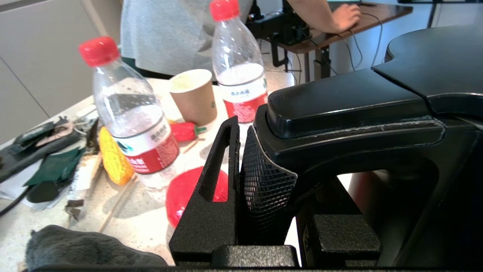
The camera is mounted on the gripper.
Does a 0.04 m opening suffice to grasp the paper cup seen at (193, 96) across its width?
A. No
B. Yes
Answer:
A.
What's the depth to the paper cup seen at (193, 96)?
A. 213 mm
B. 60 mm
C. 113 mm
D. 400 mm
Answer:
D.
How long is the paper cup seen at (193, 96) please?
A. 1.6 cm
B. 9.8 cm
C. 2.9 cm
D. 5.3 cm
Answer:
B.
